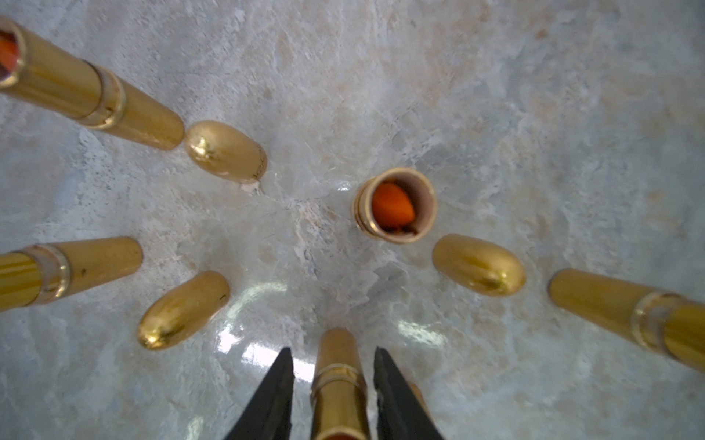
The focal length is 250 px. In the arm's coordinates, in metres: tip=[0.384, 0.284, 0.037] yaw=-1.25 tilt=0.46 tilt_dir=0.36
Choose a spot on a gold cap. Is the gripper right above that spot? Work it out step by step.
Gold cap: pixel (187, 306)
Where the gripper would land: (338, 360)
Gap right in the picture ≈ -0.058 m
Gap up in the picture ≈ 0.020 m
Picture right, in the arm's axes = (cos(yaw), sin(yaw)) = (cos(-1.25), sin(-1.25)) = (0.315, -0.949)
Picture up, in the arm's axes = (-sin(yaw), cos(yaw)) = (0.949, 0.315)
Move = gap right × picture right + gap up × picture up = -0.058 × (0.315, -0.949) + 0.020 × (0.949, 0.315) = (0.001, 0.061) m
New position = tip + move = (0.384, 0.284) + (0.001, 0.061) = (0.385, 0.345) m
Length of the move = √(0.001² + 0.061²) = 0.061 m
Lined up (within 0.02 m)? 0.061 ≥ 0.02, so no
